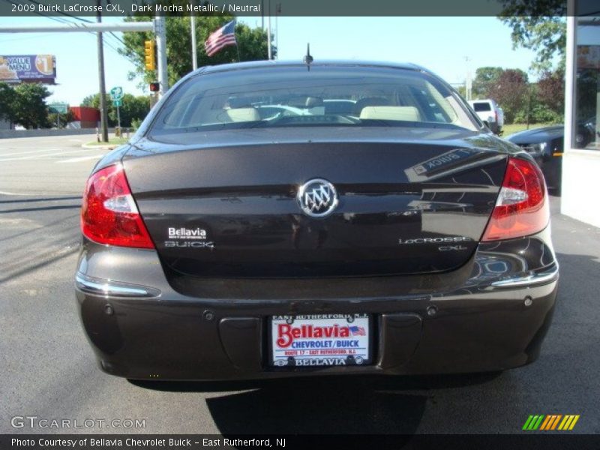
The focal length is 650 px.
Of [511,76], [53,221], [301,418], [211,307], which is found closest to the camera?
[211,307]

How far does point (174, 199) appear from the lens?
2457mm

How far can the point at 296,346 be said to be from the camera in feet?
8.05

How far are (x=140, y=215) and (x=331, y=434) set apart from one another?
1.27m

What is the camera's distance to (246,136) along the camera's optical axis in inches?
106

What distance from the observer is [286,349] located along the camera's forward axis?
2451mm

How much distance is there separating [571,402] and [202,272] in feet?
6.28

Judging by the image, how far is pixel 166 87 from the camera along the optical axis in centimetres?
2080

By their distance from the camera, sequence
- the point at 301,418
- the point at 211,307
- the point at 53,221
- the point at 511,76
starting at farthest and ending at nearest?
the point at 511,76
the point at 53,221
the point at 301,418
the point at 211,307

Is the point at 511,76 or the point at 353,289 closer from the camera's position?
the point at 353,289

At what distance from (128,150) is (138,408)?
128 cm

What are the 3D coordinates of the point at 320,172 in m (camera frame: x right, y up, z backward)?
(0.08, 0.19, -2.42)

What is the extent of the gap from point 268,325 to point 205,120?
48.5 inches

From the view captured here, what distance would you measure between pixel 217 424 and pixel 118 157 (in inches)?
50.4

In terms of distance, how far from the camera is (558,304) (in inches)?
186

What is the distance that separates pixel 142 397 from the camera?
330 cm

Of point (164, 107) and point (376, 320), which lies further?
point (164, 107)

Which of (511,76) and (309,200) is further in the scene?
(511,76)

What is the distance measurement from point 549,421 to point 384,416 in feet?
2.44

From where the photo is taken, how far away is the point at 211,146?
254 centimetres

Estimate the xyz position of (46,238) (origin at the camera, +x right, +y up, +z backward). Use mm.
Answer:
(-2882, -158, -7449)

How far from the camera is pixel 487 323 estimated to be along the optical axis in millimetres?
2459

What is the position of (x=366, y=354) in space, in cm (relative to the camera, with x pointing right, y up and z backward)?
(25, -49, -246)
